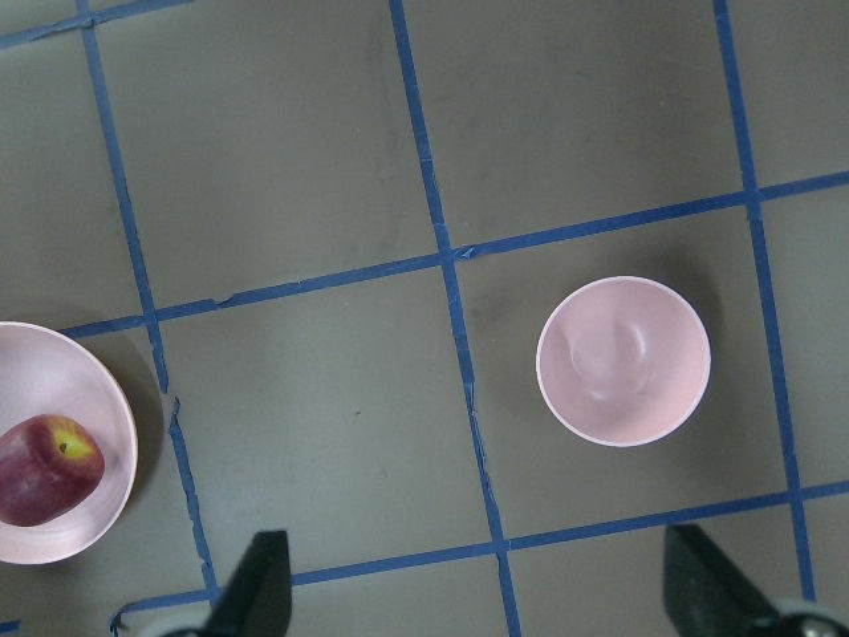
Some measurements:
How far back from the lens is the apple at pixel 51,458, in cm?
That's 43 centimetres.
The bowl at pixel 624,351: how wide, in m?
Somewhere near 0.12 metres.
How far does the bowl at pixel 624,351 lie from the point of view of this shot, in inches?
It's roughly 18 inches from the lens.
